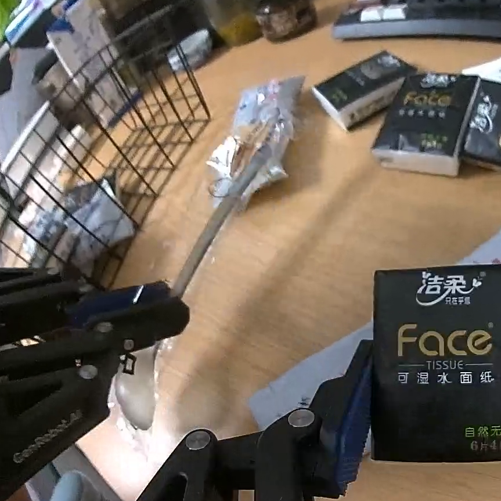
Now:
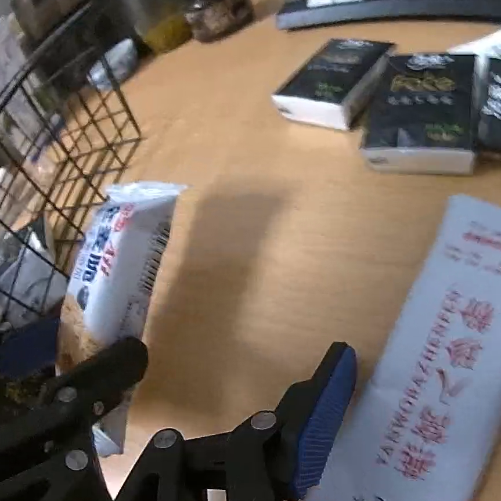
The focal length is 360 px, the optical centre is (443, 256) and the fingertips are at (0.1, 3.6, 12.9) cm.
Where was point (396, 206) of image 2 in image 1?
[396, 198]
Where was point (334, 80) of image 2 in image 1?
[348, 89]
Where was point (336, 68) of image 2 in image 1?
[359, 80]
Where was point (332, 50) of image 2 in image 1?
[372, 61]
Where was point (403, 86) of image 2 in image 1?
[412, 101]
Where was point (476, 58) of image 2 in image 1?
[478, 79]
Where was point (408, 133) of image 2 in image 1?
[407, 139]
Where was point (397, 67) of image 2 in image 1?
[412, 84]
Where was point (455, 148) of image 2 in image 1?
[442, 155]
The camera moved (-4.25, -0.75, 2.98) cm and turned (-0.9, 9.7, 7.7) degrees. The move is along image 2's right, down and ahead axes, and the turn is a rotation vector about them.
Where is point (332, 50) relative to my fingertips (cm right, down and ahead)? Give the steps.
Same point in image 1: (372, 61)
Lens distortion: large, but it has little effect on this depth
With the camera's turn undone = (372, 61) rotated by (0.9, -9.7, -7.7) degrees = (277, 59)
Disparity in x = 277 - 332 = -55 px
Pixels from centre = 277 - 443 = -166 px
Depth = (focal length * move right - pixels from centre * move ahead) / disparity = (360 * (-4.25) - (-166) * 2.98) / (-55) = (-1530 - (-494.68)) / (-55) = -1035.32 / (-55) = 18.8 cm
Right of the camera ~ -6.8 cm
Down from the camera ~ -12.7 cm
Offset = (right, down, depth) - fingertips = (-6.8, -12.7, 18.8) - (0.1, 3.6, 12.9) = (-6.9, -16.3, 5.9) cm
If I closed now, would that point be between the fingertips? no
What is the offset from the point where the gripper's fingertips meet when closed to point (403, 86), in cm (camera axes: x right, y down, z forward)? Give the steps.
Same point in image 1: (412, 101)
Lens distortion: large, but it has little effect on this depth
With the camera's turn undone = (412, 101) rotated by (0.9, -9.7, -7.7) degrees = (327, 99)
Disparity in x = 327 - 403 = -76 px
Pixels from centre = 327 - 443 = -116 px
Depth = (focal length * move right - pixels from centre * move ahead) / disparity = (360 * (-4.25) - (-116) * 2.98) / (-76) = (-1530 - (-345.68)) / (-76) = -1184.32 / (-76) = 15.6 cm
Right of the camera ~ -1.9 cm
Down from the camera ~ -8.1 cm
Offset = (right, down, depth) - fingertips = (-1.9, -8.1, 15.6) - (0.1, 3.6, 12.9) = (-2.0, -11.7, 2.7) cm
If I closed now, would that point be between the fingertips? no
